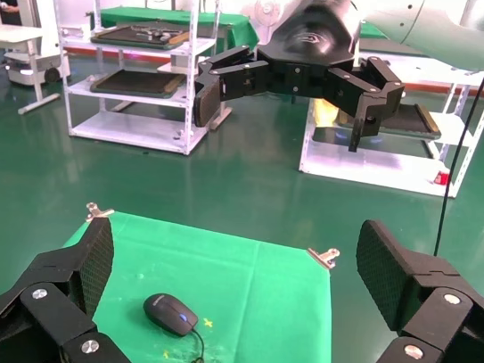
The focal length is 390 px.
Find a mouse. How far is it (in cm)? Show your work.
Pixel: (167, 311)
Opposite edges: (147, 298), (193, 329)
Apparent span = √((193 − 147)² + (329 − 298)²) = 55 px
True span ≈ 9.5 cm
Depth = focal length × true span / apparent span = 390 × 9.5 / 55 = 67.4 cm
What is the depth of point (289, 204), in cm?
220.2
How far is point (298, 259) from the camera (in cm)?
83.3
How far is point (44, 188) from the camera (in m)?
2.257
